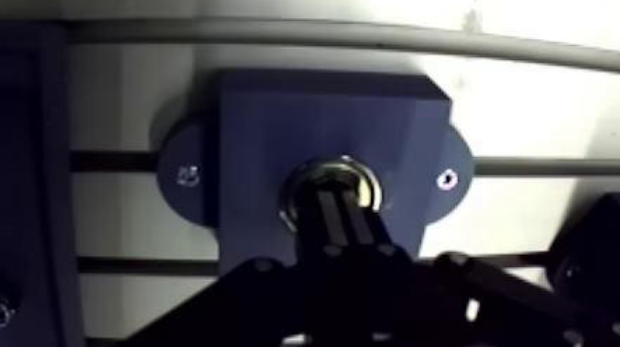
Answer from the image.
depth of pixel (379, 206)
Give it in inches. Roughly 7 in.
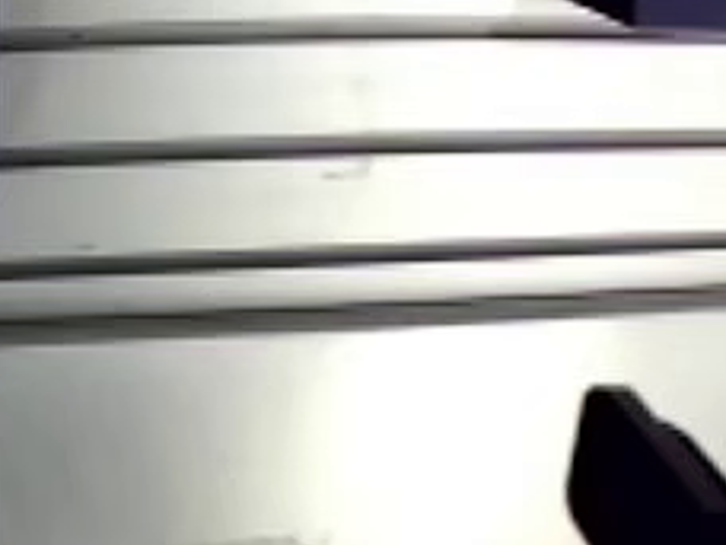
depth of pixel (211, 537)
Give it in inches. Roughly 22 in.
